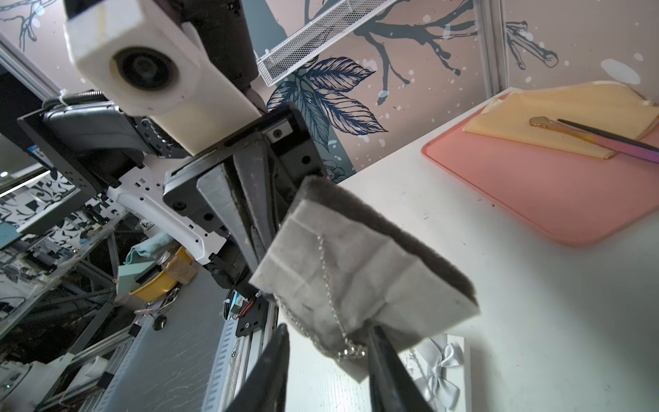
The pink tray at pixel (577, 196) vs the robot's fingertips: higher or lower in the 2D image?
higher
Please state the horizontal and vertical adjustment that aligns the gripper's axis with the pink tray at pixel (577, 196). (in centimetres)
35.8 centimetres right; 5.3 centimetres down
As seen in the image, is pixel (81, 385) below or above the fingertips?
below
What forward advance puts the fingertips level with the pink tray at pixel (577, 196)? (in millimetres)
243 millimetres
